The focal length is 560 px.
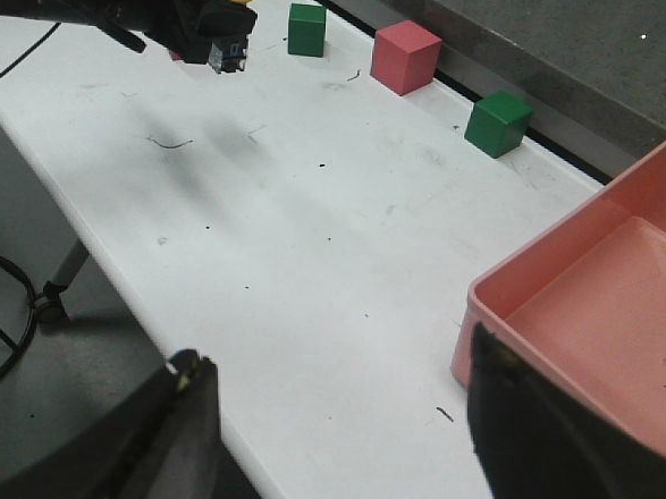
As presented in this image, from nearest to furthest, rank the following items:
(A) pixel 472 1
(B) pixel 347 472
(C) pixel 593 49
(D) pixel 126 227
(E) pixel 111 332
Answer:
(B) pixel 347 472
(D) pixel 126 227
(C) pixel 593 49
(A) pixel 472 1
(E) pixel 111 332

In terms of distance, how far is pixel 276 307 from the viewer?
0.479 metres

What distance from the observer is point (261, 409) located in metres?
0.418

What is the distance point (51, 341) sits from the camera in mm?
1248

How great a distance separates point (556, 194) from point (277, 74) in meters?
0.370

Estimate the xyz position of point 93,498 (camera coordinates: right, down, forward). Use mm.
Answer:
(-28, 29, 66)

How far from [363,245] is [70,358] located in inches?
37.23

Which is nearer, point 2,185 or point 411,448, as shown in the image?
point 411,448

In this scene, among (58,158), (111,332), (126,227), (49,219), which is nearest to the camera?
(126,227)

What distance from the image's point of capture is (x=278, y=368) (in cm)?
44.2

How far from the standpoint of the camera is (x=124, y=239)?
510 mm

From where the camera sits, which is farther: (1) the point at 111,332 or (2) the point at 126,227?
(1) the point at 111,332

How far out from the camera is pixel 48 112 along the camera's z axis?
0.617 m

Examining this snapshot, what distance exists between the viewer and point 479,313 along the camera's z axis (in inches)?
14.92

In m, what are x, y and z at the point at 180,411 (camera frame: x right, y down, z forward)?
(-0.025, 0.027, 0.094)

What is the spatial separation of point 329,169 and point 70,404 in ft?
2.857

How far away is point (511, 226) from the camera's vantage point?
56.9cm

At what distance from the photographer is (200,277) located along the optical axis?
0.491 meters

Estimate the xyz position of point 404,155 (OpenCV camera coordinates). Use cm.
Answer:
(8.1, -10.6, 62.8)

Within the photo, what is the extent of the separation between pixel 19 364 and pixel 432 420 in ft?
3.562

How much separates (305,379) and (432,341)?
112 mm

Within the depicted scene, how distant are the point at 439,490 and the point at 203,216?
0.317 metres

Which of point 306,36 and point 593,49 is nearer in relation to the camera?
point 593,49
